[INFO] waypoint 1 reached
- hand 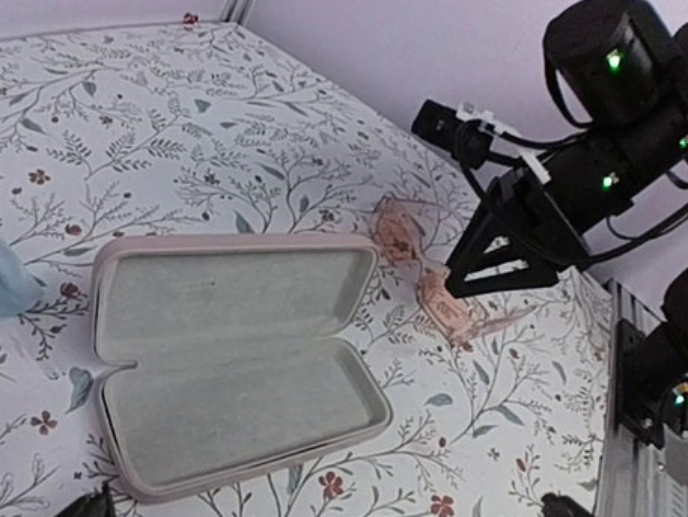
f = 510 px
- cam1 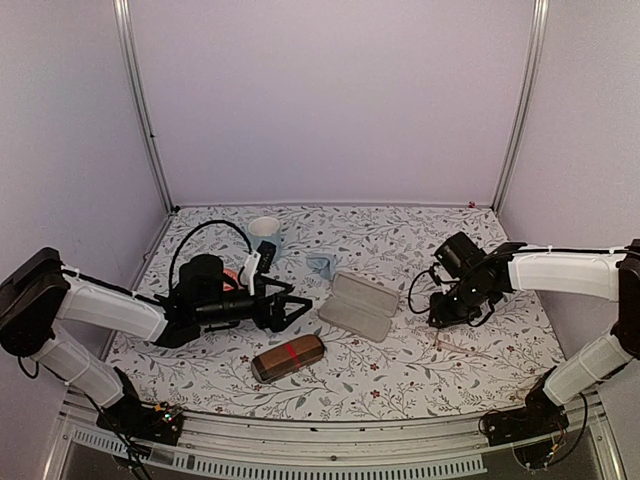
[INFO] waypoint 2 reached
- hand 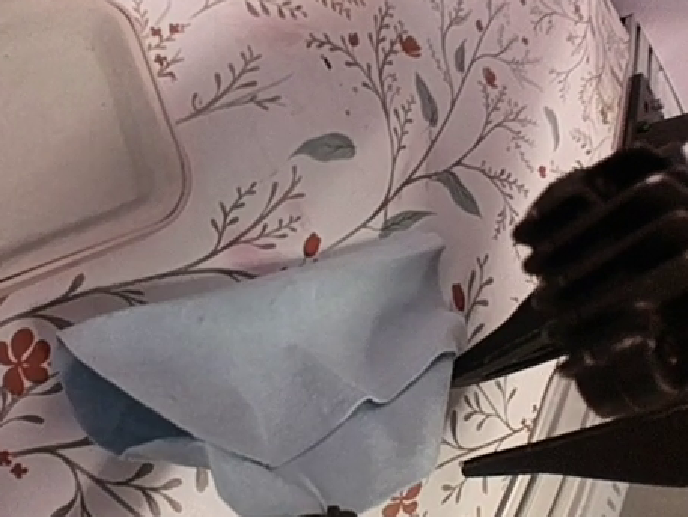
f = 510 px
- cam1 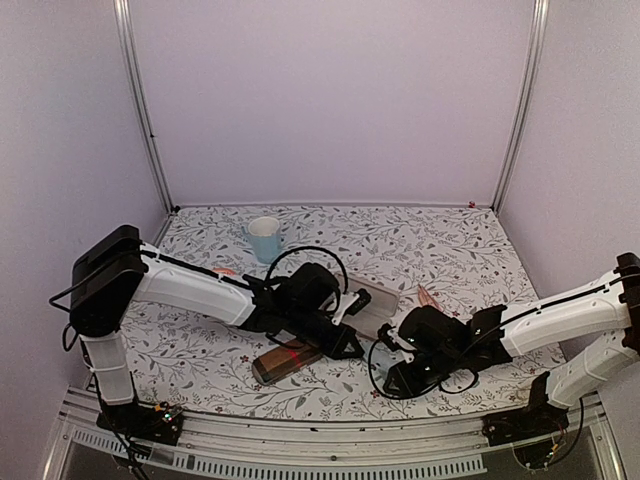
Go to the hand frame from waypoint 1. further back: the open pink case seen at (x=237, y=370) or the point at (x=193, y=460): open pink case seen at (x=237, y=370)
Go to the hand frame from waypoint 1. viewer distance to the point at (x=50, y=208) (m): 0.307
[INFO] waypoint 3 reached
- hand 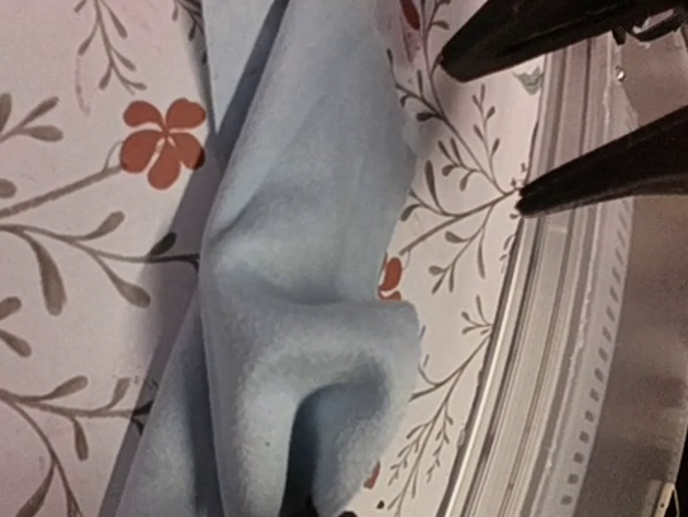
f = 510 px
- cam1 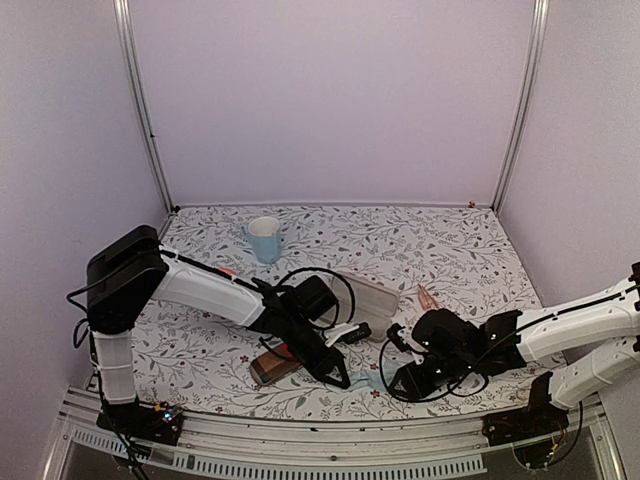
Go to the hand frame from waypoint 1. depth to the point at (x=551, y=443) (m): 0.366
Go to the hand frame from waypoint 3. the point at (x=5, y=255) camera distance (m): 0.069
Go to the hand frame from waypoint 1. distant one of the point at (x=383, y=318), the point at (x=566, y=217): point at (x=383, y=318)
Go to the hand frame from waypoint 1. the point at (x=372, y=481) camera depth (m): 0.274
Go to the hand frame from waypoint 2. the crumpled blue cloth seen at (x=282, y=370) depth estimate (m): 0.143
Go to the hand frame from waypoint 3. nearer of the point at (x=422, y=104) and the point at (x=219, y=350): point at (x=219, y=350)
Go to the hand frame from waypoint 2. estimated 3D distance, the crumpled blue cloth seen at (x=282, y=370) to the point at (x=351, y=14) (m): 0.139
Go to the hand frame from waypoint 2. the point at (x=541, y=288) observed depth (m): 0.064
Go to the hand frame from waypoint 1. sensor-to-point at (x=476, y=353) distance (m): 0.407
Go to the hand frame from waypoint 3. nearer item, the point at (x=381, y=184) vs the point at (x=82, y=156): point at (x=82, y=156)
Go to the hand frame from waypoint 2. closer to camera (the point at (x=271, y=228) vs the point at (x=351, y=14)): point at (x=271, y=228)
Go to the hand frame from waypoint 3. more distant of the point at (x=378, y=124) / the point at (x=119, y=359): point at (x=378, y=124)
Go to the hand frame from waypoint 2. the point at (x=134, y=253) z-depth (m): 0.128
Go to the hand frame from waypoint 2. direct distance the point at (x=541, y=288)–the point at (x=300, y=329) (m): 0.096
